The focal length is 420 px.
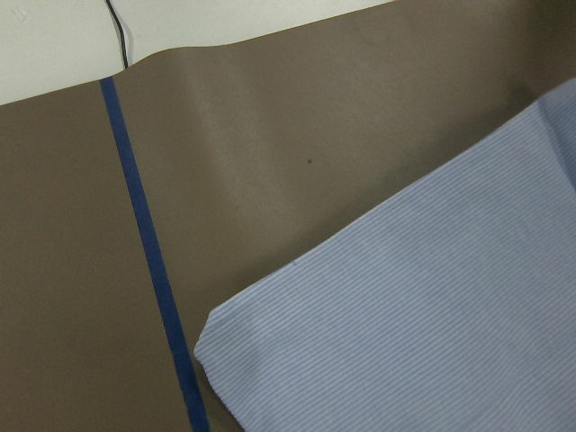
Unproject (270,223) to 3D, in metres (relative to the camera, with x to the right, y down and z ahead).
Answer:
(-0.012, 0.003, 0.278)

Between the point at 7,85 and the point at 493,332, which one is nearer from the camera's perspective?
the point at 493,332

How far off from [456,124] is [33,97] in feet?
1.013

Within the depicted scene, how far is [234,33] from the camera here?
13.88 inches

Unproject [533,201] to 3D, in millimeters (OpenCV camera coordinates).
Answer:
(167, -12, 285)

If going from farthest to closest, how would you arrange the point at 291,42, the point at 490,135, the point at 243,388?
the point at 291,42 > the point at 490,135 > the point at 243,388

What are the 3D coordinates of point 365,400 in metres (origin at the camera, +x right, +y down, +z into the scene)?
(0.043, 0.101, 0.232)

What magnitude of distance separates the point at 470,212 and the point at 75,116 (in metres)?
0.280

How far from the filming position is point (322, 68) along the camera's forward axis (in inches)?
12.58

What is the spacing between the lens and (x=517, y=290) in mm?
264

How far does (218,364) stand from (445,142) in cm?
21.8

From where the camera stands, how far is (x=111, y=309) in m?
0.254

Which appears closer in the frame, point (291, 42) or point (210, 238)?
point (210, 238)

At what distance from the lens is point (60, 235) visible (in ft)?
0.875

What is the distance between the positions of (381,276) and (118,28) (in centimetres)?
29.9

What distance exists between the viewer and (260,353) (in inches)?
9.40

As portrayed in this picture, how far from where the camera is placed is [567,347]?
253 mm

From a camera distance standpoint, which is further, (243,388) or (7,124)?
(7,124)

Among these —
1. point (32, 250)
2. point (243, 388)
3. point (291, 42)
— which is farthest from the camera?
point (291, 42)

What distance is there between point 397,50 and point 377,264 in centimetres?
17.6

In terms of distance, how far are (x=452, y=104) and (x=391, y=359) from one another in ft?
0.635

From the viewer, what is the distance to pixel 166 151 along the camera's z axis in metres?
0.290

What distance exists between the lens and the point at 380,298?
0.836ft
